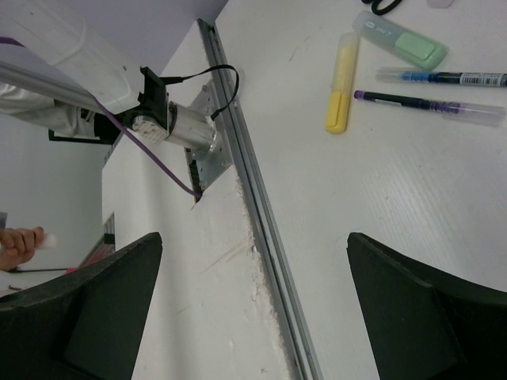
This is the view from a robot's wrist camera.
Operator: Distance the end effector must still advance to come level with the rail at [253, 198]?
Robot: around 210 millimetres
